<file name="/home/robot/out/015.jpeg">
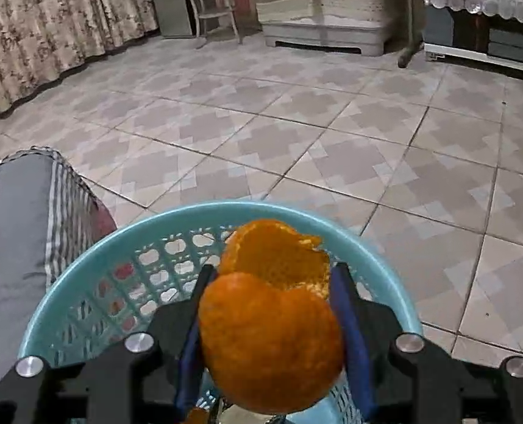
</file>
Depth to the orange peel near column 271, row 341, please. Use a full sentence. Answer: The orange peel near column 271, row 341 lies at roughly 0.09 meters from the camera.
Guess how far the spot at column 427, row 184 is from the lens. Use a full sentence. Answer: The range from the camera to the spot at column 427, row 184 is 1.00 meters.
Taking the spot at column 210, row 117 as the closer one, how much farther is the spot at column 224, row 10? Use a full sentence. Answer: The spot at column 224, row 10 is farther from the camera than the spot at column 210, row 117 by 0.77 meters.
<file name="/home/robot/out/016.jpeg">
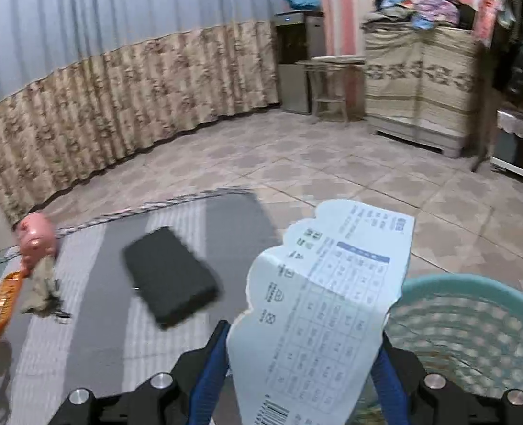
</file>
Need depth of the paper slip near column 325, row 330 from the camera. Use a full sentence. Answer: The depth at the paper slip near column 325, row 330 is 0.10 meters.
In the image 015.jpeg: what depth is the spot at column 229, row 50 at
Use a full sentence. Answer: The spot at column 229, row 50 appears at a camera distance of 2.16 meters.
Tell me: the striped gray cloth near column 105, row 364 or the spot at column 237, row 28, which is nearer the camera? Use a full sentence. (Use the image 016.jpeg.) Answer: Of the two, the striped gray cloth near column 105, row 364 and the spot at column 237, row 28, the one nearest the camera is the striped gray cloth near column 105, row 364.
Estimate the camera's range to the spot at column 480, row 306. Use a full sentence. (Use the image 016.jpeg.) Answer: Measured from the camera, the spot at column 480, row 306 is 0.23 meters away.
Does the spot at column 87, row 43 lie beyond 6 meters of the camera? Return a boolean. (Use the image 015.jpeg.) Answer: false
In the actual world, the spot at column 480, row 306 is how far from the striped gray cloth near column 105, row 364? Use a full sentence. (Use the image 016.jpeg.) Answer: The distance separating the spot at column 480, row 306 and the striped gray cloth near column 105, row 364 is roughly 0.39 meters.
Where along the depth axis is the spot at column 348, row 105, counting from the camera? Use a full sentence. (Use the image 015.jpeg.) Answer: The estimated depth of the spot at column 348, row 105 from the camera is 1.40 meters.
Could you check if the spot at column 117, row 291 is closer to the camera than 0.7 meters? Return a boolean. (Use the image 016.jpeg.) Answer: true
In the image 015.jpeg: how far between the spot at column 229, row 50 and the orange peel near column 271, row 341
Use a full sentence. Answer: Going straight from the spot at column 229, row 50 to the orange peel near column 271, row 341 covers 2.32 meters.
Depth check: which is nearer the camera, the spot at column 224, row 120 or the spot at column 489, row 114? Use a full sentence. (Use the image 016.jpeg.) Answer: For the spot at column 224, row 120 versus the spot at column 489, row 114, closer to the camera is the spot at column 489, row 114.
